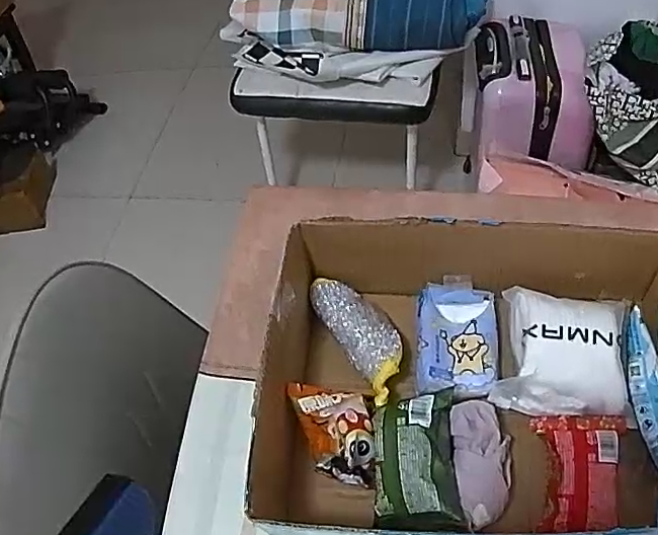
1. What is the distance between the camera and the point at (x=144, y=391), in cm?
~61.7 centimetres
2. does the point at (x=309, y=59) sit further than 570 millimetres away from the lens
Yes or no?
yes
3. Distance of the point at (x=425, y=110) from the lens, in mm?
~1233 millimetres
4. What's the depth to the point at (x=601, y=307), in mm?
~510 millimetres
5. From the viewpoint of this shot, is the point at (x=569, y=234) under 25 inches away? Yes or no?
yes
